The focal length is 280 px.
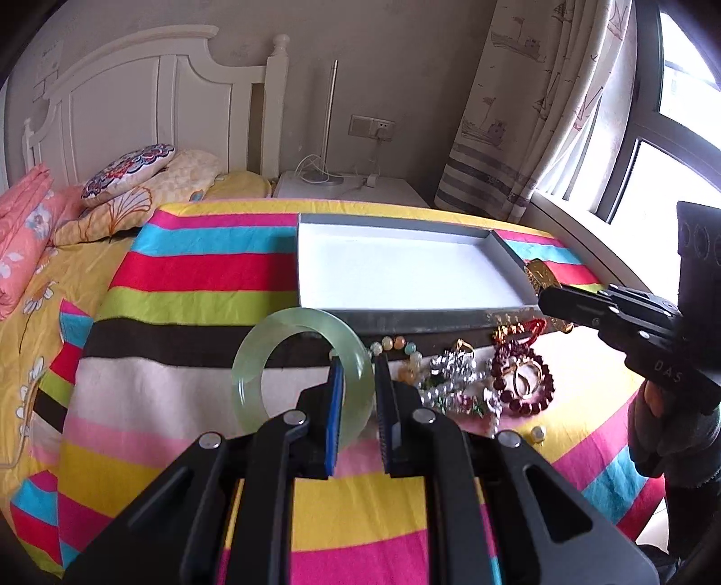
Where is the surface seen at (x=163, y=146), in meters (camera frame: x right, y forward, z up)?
(-0.670, 0.670, 0.516)

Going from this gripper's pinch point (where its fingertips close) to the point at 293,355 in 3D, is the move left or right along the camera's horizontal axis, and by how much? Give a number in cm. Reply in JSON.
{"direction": "left", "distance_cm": 5.1}

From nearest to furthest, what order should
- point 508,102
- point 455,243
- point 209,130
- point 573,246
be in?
point 455,243 → point 573,246 → point 508,102 → point 209,130

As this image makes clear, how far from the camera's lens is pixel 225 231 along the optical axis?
0.329 m

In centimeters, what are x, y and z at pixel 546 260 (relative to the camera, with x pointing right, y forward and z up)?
(34.7, 42.9, 6.7)

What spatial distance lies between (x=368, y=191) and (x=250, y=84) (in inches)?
23.90

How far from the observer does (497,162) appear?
75.0cm

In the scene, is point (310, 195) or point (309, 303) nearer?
point (309, 303)

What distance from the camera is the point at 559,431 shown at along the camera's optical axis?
17.7 centimetres

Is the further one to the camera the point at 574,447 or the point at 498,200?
the point at 498,200

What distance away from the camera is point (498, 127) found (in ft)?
2.249

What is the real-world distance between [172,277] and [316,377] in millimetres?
194

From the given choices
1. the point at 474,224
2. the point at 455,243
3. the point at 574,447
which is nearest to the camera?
the point at 574,447

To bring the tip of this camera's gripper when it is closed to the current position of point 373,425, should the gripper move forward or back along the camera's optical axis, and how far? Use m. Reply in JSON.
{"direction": "forward", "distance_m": 0.045}

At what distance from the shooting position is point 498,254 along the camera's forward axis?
374 mm

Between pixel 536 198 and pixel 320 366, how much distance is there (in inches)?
29.87

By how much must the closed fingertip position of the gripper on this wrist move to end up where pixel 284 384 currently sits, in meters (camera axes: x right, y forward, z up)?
(-0.054, 0.059, -0.029)

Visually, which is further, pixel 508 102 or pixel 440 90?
pixel 440 90

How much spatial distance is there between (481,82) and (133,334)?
3.517 feet

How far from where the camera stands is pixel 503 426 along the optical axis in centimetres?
18.2

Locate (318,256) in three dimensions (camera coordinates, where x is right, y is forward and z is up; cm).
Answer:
(-4.6, 30.9, 4.5)

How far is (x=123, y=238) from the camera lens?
0.561 metres

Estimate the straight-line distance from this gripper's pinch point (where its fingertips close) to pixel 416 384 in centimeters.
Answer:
9.0

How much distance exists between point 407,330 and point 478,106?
86.0cm

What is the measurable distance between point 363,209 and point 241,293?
260mm

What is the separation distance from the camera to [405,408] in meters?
0.083

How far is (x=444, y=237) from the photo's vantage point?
0.382 meters
